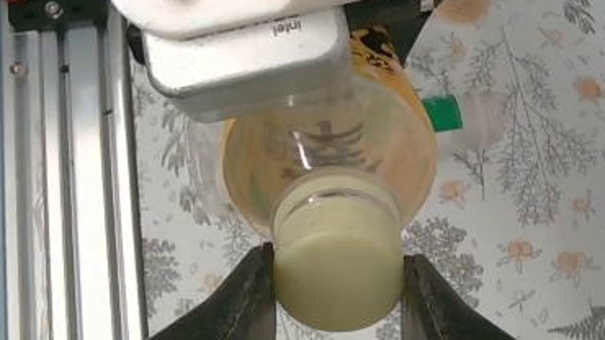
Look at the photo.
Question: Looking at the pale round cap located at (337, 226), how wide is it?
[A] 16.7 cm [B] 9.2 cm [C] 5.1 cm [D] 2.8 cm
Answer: D

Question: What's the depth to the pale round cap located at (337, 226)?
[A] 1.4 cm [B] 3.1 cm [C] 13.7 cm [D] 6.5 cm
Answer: C

